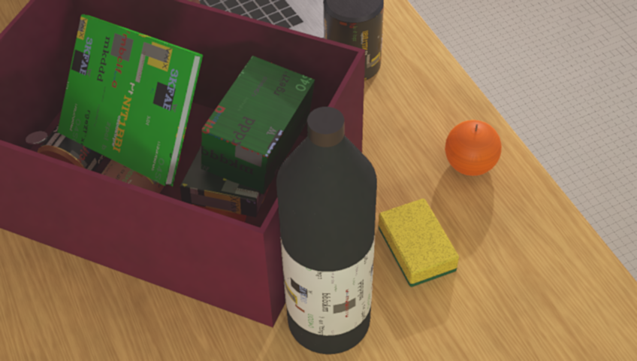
What distance separates the coin @ (36, 138) from the camera (meters)?
=> 1.119 meters.
Does the spot at pixel (241, 21) fall at a range of less than 0.6 meters from the camera? Write 1 for yes and 0 for no.
=> 0
Say the depth of the spot at pixel (40, 126). (Unit: meters)
=> 1.185 meters.
From the camera, how far is the sponge @ (418, 242) (meters)?
=> 1.053 meters.
Range to the spot at pixel (278, 99) (meters)?
=> 1.025 meters.
